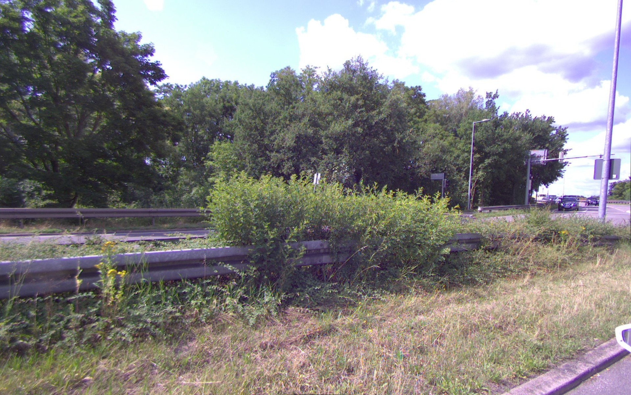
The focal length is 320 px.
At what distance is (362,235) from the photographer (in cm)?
416

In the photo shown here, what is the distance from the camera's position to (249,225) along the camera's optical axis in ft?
11.7

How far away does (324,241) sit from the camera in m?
4.14

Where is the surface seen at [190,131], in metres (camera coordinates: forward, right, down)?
(40.80, -16.05, -8.28)

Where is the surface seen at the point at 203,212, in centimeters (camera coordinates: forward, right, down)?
(358, -126, 13)

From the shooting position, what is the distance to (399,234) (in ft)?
14.6

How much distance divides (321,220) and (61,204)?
1405cm

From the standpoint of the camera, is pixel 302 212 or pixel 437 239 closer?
pixel 302 212

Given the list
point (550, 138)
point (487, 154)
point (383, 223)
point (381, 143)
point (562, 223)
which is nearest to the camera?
point (383, 223)

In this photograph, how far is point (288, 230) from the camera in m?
3.63

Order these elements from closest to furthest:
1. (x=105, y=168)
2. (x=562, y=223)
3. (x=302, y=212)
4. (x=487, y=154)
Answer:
(x=302, y=212) → (x=562, y=223) → (x=105, y=168) → (x=487, y=154)

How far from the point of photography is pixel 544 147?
4019cm

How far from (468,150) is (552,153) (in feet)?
47.7

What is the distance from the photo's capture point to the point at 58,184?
13.4 meters

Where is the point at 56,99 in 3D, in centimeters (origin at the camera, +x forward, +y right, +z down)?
(1503, -1217, -447)

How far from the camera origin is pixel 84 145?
1370 cm

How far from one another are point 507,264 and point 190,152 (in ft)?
127

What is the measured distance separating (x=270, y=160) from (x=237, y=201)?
25.9 meters

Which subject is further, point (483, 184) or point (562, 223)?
point (483, 184)

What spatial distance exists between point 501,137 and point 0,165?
37835 mm

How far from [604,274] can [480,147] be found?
30818mm

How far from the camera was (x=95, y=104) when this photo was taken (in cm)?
1296
